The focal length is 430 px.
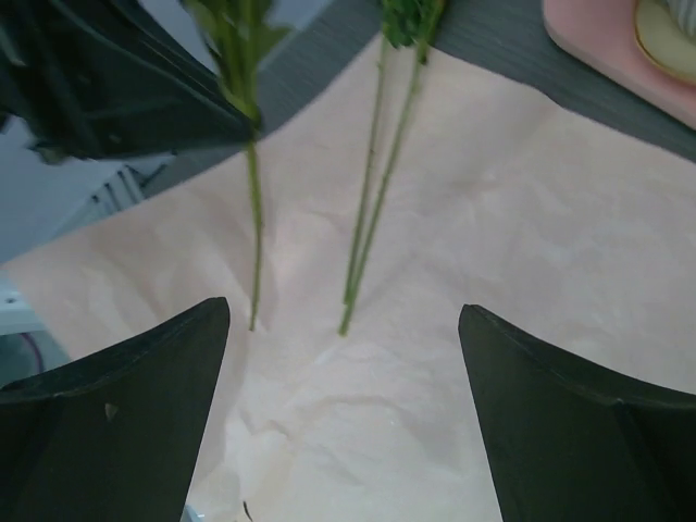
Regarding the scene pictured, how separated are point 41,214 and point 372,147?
0.55 meters

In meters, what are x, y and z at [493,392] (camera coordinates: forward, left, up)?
(0.114, -0.039, -0.035)

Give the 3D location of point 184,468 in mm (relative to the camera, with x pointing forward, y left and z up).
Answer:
(112, 44, -55)

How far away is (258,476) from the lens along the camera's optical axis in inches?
16.57

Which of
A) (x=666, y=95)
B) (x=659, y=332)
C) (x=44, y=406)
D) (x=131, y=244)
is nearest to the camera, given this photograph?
(x=44, y=406)

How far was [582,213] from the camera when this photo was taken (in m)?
0.39

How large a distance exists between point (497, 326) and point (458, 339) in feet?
0.96

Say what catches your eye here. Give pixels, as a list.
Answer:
- held stem [258, 228]

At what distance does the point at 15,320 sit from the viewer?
395mm

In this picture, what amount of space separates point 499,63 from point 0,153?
26.42 inches

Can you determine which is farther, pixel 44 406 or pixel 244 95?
pixel 244 95

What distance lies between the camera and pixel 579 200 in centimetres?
39.5

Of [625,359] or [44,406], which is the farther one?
[625,359]

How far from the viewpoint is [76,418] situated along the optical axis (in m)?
0.07

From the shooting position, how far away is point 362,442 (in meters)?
0.40

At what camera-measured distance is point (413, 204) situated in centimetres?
46.4

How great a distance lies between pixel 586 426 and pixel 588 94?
0.46 meters

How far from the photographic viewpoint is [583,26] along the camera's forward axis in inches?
16.64
